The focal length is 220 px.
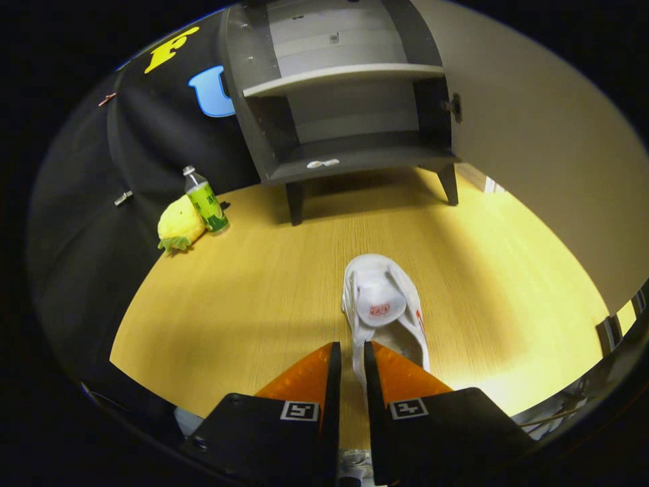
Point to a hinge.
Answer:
[452,106]

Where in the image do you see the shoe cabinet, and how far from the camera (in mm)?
(345, 159), 373 mm

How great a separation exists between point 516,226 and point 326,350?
1.363 ft

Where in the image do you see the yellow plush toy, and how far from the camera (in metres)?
(178, 227), 0.460 metres

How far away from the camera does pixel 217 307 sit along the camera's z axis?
316 mm

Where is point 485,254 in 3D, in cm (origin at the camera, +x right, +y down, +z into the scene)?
(24.3, 1.7, 27.3)

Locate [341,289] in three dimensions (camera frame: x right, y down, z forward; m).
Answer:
(0.022, 0.071, 0.292)

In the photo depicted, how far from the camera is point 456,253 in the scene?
0.291m

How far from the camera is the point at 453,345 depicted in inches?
7.41

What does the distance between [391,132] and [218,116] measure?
1.787ft

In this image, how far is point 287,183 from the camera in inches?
16.05

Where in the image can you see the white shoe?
[382,304]

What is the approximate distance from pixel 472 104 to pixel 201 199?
535mm

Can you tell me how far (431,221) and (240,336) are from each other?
37.7cm

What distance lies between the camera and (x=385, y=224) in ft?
1.254

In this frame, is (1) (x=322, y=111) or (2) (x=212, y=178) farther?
(2) (x=212, y=178)

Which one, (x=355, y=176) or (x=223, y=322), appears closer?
(x=223, y=322)

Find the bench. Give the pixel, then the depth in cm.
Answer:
(250, 291), 32.9 cm

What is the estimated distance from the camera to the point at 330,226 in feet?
1.362

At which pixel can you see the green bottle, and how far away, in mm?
[207,203], 447 mm

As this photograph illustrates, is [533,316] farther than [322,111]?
No

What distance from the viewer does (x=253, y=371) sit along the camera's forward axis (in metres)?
0.219

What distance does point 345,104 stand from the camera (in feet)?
1.612
